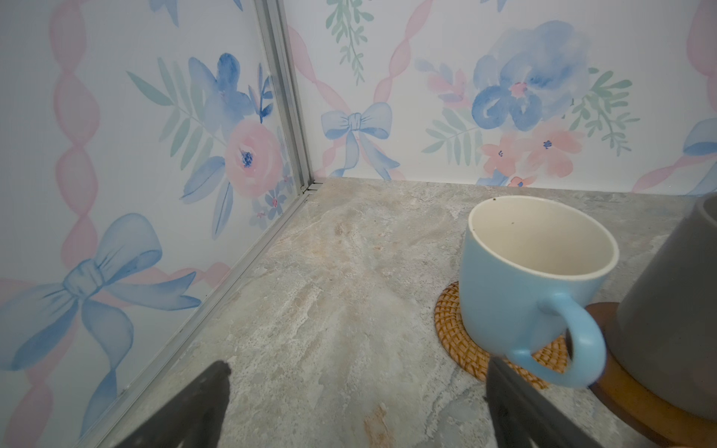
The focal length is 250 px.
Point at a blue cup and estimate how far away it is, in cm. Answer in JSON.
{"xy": [541, 254], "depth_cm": 20.2}
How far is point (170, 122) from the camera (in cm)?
29.2
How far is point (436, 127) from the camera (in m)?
0.452
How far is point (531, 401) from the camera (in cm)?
7.1
